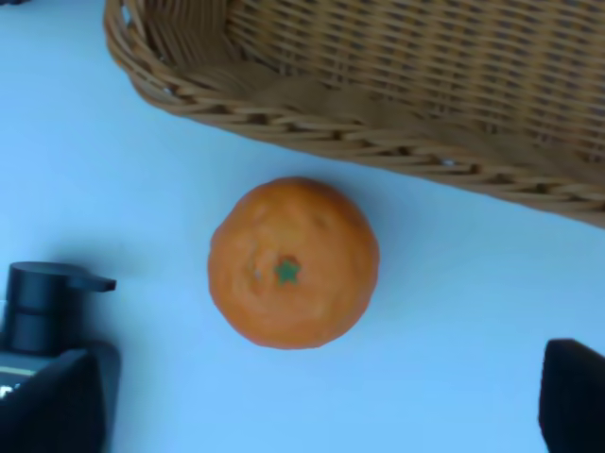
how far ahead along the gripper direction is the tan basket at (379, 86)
170 millimeters forward.
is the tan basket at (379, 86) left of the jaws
no
